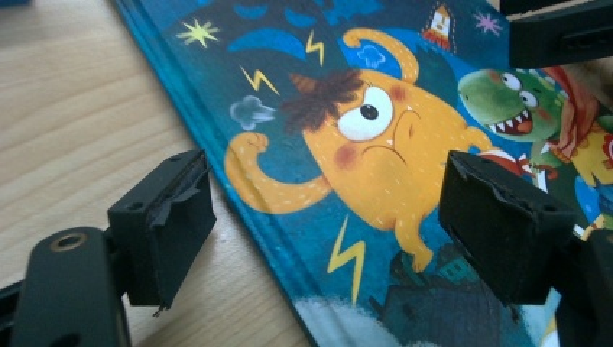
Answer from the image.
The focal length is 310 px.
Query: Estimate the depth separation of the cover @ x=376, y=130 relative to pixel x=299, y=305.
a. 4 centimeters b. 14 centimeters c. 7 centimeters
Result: a
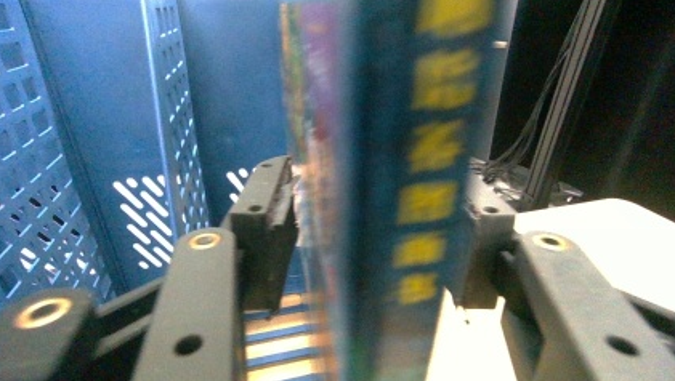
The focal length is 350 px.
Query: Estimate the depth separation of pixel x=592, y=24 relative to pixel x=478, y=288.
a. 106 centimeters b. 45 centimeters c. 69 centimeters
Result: a
